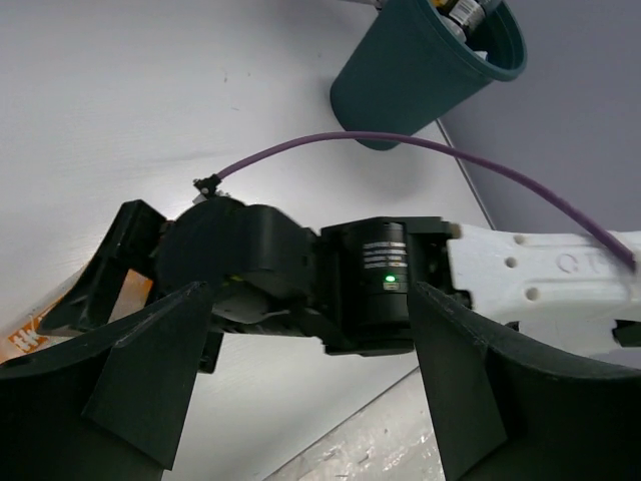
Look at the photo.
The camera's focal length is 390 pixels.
Of point (514, 442) and the bin @ (411, 80), which sits deeper in the scene?
(A) point (514, 442)
(B) the bin @ (411, 80)
Answer: B
Report the point-to-point distance between the bin @ (411, 80) and point (529, 457).
(A) 1112mm
(B) 558mm
(C) 140mm
(D) 280mm
Answer: B
Depth of point (325, 322) from the viewer?
(A) 152mm
(B) 224mm
Answer: B
